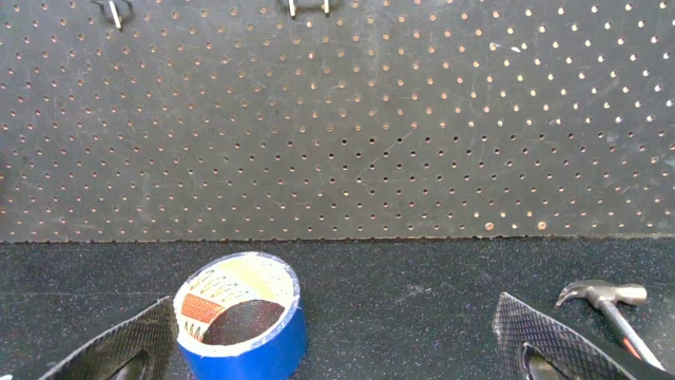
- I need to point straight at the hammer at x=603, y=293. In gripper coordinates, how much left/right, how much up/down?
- The sideways and vertical offset from the gripper's axis to the hammer at x=603, y=293 is 8.1 in to the right and 4.7 in down.
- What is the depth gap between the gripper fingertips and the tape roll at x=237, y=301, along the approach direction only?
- 5.6 in from the fingertips.
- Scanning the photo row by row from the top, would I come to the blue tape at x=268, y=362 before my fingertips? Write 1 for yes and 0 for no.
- 0.
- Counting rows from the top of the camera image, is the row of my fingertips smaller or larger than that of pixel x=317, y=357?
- The row number is smaller for the fingertips.
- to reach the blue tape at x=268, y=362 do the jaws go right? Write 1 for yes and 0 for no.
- 0
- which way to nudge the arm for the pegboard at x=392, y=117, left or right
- It's right for the pegboard at x=392, y=117.
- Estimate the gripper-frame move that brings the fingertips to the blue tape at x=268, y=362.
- In the end effector's own frame, reaching the blue tape at x=268, y=362 takes a move of 1.7 in to the left, 4.8 in down and 2.6 in forward.
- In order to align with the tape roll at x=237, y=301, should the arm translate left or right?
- left
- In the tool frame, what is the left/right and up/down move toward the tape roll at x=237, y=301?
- The gripper should go 3.4 in to the left and 5.8 in down.
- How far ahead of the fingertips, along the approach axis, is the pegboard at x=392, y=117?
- 9.3 in ahead.
